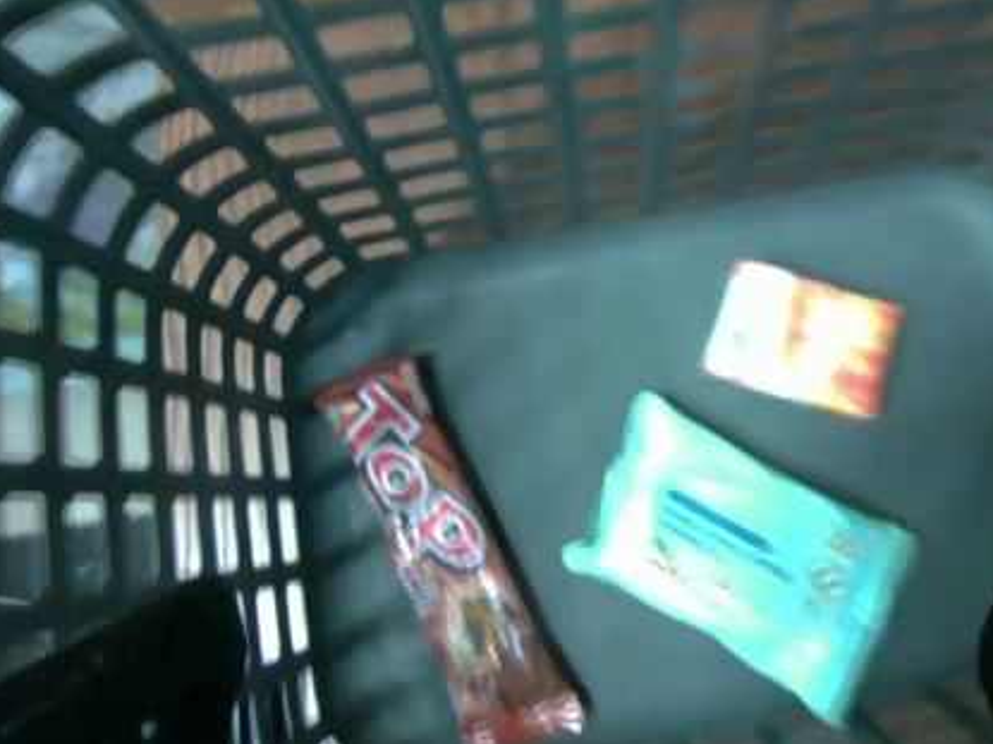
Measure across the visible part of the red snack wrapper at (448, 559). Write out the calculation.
Physical span ≈ 4.1 cm
Opposite edges: (402, 580), (492, 541)
Apparent span = sqrt((492 - 402)^2 + (580 - 541)^2) = 98 px
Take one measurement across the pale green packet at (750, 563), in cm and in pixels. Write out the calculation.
Physical span ≈ 13.0 cm
Opposite edges: (605, 485), (879, 633)
Apparent span = sqrt((879 - 605)^2 + (633 - 485)^2) = 311 px
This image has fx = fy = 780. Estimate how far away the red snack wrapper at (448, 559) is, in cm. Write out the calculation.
Depth = focal length * physical span / apparent span = 780 * 4.1 / 98 = 32.6 cm
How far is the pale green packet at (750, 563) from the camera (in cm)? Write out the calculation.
Depth = focal length * physical span / apparent span = 780 * 13.0 / 311 = 32.6 cm
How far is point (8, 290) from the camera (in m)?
0.204
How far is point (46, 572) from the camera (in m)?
0.200
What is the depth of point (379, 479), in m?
0.332
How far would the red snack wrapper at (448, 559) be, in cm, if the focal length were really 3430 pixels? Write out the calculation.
Depth = focal length * physical span / apparent span = 3430 * 4.1 / 98 = 143.5 cm
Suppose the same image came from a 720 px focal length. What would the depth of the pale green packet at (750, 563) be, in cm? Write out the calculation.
Depth = focal length * physical span / apparent span = 720 * 13.0 / 311 = 30.1 cm
